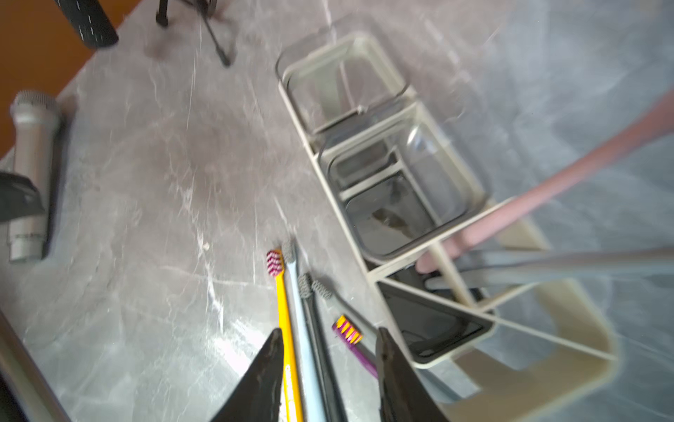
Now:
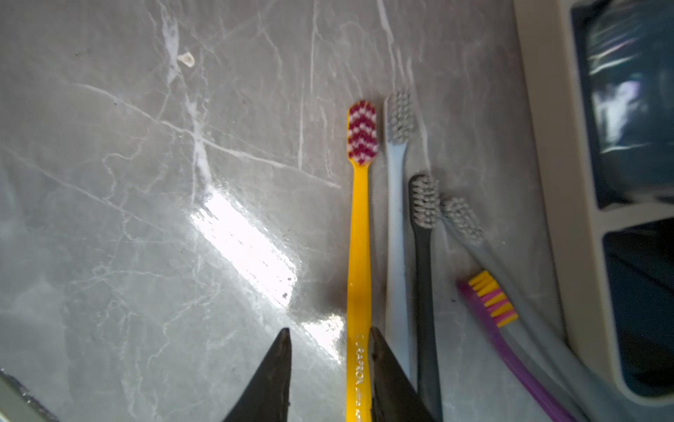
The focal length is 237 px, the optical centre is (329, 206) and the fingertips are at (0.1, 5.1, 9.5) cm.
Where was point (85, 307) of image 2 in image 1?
[147, 388]
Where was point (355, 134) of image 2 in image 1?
[270, 264]
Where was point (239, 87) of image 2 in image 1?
[227, 253]
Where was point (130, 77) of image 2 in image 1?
[182, 258]
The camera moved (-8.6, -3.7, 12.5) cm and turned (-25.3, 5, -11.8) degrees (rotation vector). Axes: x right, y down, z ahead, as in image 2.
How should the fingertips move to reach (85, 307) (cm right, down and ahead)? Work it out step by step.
Match in image 1: (147, 388)
Lens distortion: small, but non-square pixels can throw off triangulation
Depth ≈ 12.8 cm
Right of the camera ≈ -13.2 cm
Down from the camera ≈ 5.1 cm
From the fingertips = (right, down, depth) - fingertips = (-13.2, 5.1, 12.8) - (0.1, 5.1, 9.5) = (-13.3, 0.0, 3.3) cm
Between the fingers? no
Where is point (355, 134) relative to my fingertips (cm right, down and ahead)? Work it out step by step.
Match in image 1: (270, 264)
Lens distortion: small
Corrected for the turn = (270, 264) rotated by (25.3, -5, 11.8) degrees = (247, 142)
Shift in x = 247 - 355 = -108 px
Pixels from centre = 247 - 329 = -82 px
Depth = (focal length · move right - pixels from centre · move ahead) / shift = (237 · (-8.6) - (-82) · 12.5) / (-108) = (-2038.2 - (-1025)) / (-108) = -1013.2 / (-108) = 9.4 cm
Right of the camera ≈ 1.0 cm
Down from the camera ≈ -2.6 cm
From the fingertips = (right, down, depth) - fingertips = (1.0, -2.6, 9.4) - (0.1, 5.1, 9.5) = (0.9, -7.7, -0.1) cm
Between the fingers? no
